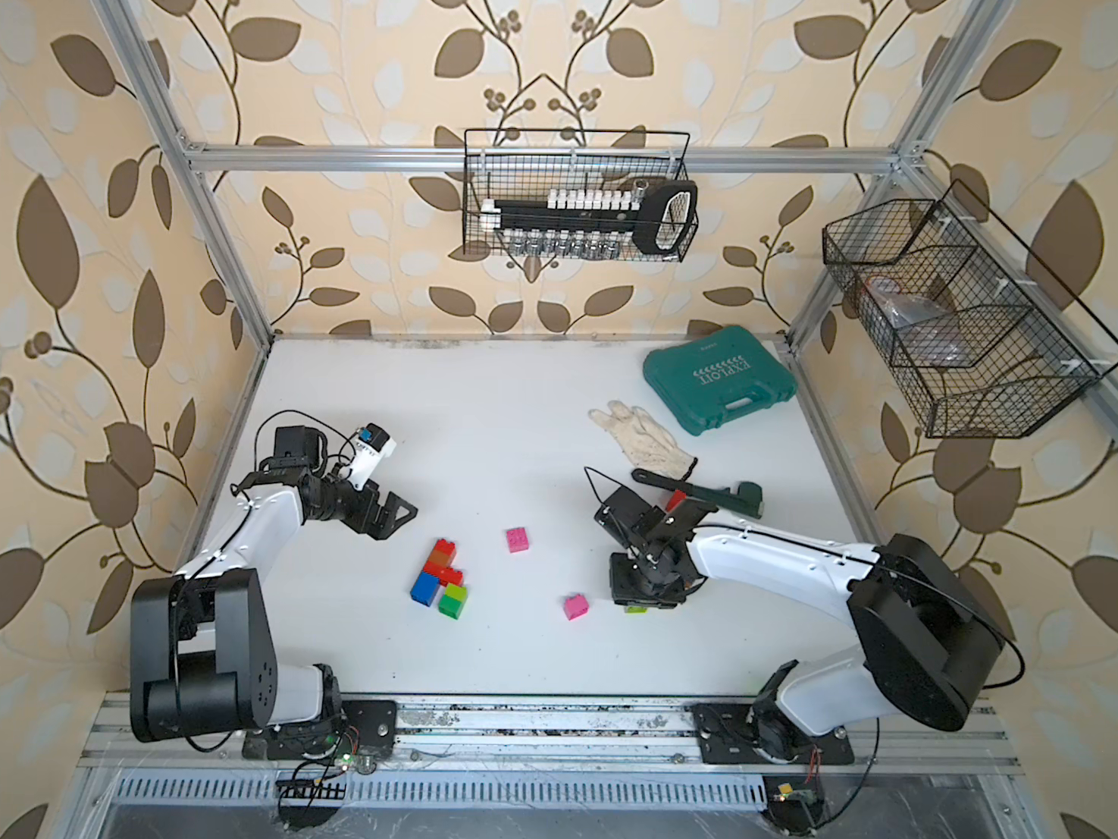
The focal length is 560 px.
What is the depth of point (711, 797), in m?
0.715
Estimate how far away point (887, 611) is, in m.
0.434
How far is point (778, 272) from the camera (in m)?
1.121
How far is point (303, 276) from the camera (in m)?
1.144
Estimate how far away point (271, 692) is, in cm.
47.7
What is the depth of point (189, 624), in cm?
47.2
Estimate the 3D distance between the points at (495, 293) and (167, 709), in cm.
91.0
